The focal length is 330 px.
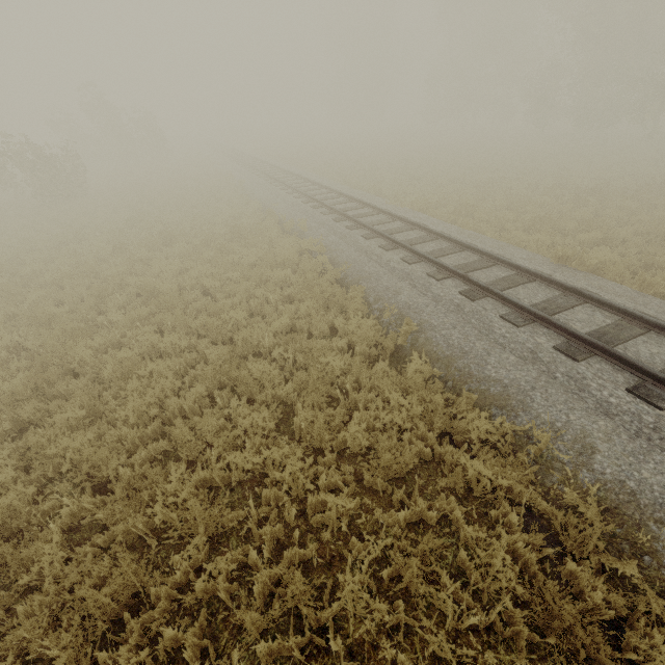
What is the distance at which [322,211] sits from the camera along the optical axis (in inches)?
568

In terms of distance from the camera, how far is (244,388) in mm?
6188

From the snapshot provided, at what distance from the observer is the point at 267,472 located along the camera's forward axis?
4859 millimetres

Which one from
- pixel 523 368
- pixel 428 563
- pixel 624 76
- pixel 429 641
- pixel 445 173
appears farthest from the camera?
pixel 624 76

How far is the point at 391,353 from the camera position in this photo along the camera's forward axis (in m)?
7.22

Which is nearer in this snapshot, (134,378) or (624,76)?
(134,378)

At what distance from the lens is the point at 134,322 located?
329 inches

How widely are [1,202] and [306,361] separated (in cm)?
2562

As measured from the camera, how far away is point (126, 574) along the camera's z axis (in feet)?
11.9

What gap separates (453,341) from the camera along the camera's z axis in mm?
6664

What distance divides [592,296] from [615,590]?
18.1 ft

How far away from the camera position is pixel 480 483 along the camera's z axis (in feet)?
14.4

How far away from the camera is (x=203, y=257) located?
11.6 metres

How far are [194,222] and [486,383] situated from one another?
14500 mm

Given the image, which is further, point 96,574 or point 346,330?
point 346,330

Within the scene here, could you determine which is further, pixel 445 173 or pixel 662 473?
pixel 445 173

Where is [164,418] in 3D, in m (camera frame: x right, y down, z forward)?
(-2.97, 1.52, 5.89)

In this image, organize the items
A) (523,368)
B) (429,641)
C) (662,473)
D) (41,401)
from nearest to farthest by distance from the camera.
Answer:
(429,641)
(662,473)
(523,368)
(41,401)

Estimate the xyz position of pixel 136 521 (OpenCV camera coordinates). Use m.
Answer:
(-2.60, 2.50, 4.41)
